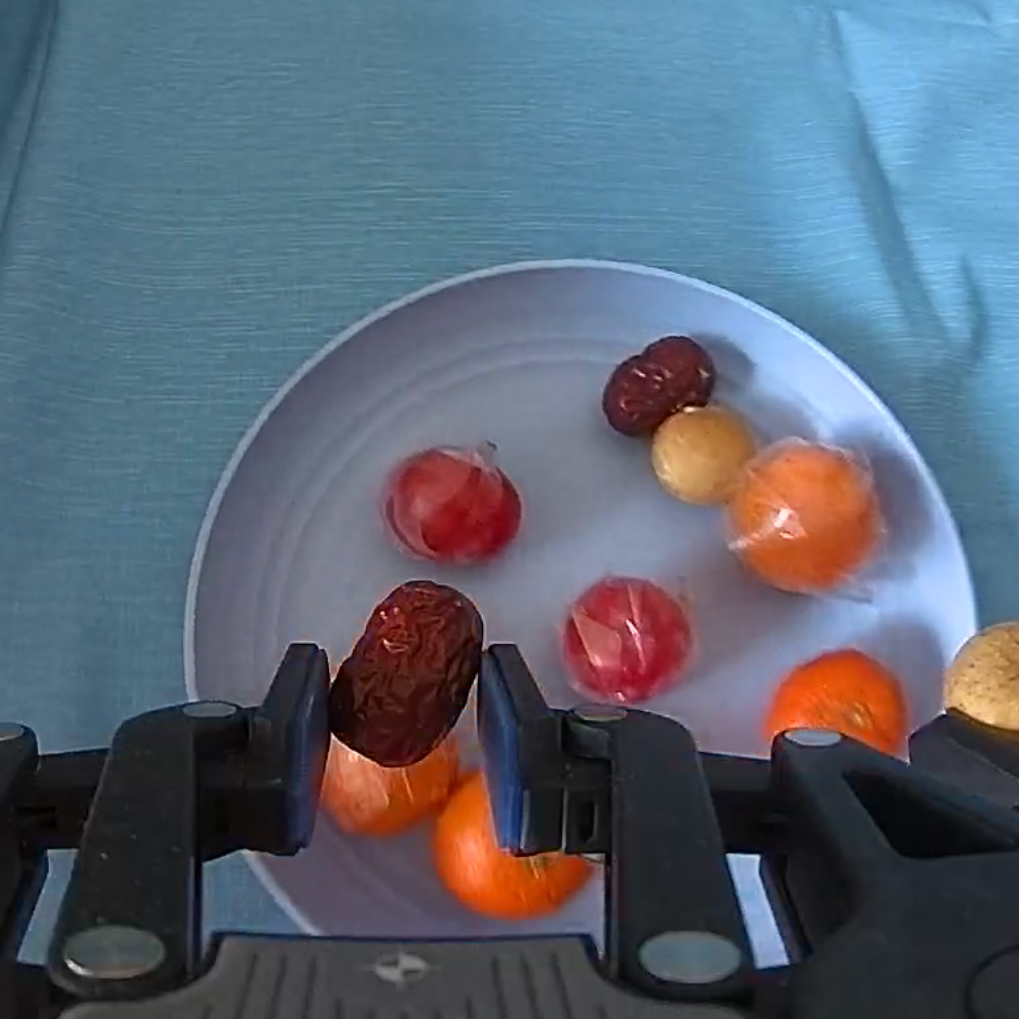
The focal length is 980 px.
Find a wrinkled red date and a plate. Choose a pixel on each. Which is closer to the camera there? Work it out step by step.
Wrinkled red date: pixel (396, 694), depth ≈ 13.7 cm
Plate: pixel (506, 356), depth ≈ 26.2 cm
Depths: 13.7 < 26.2
Closer: wrinkled red date
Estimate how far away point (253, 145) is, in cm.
30.2
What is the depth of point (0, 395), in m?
0.256
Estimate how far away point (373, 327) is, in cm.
25.1
